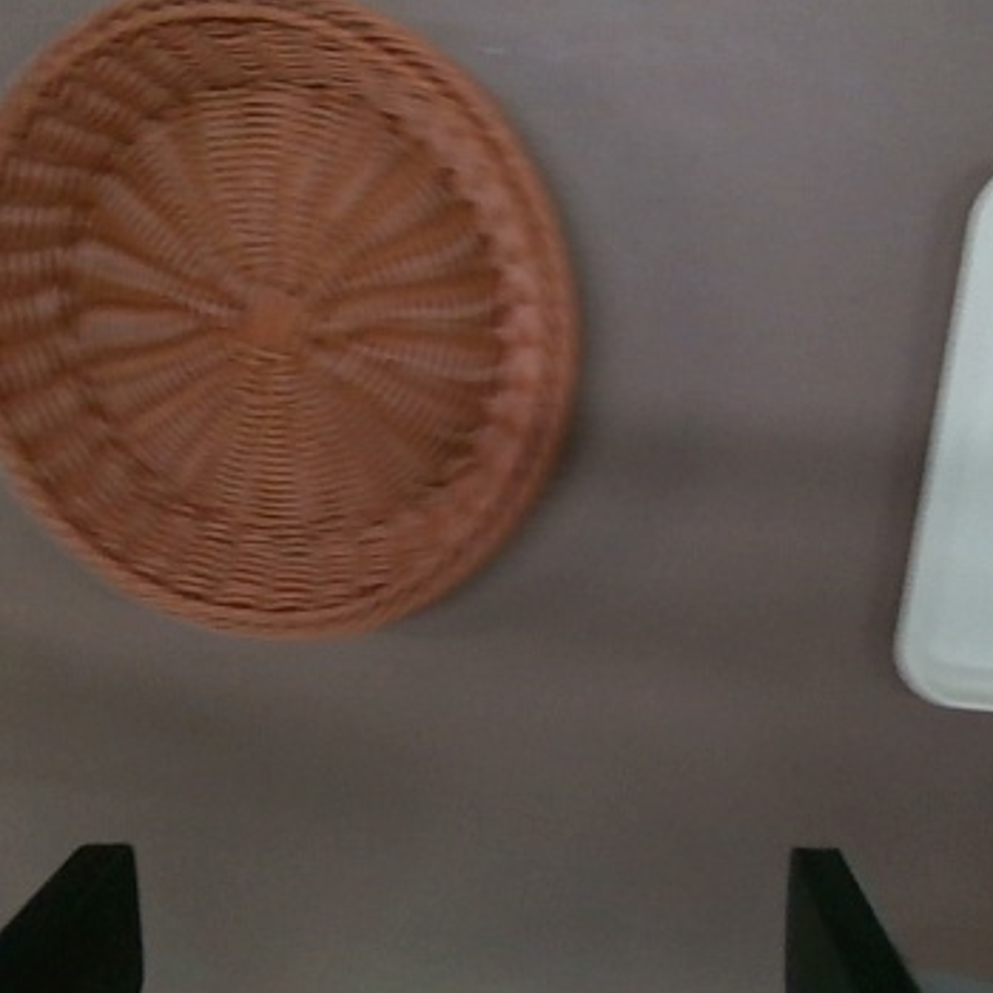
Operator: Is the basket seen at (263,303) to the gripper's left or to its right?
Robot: I'd say left.
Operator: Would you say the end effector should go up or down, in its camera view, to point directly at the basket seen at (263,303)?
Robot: Shift up, then it points at the basket seen at (263,303).
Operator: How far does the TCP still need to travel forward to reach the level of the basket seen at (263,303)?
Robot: Still 386 mm.
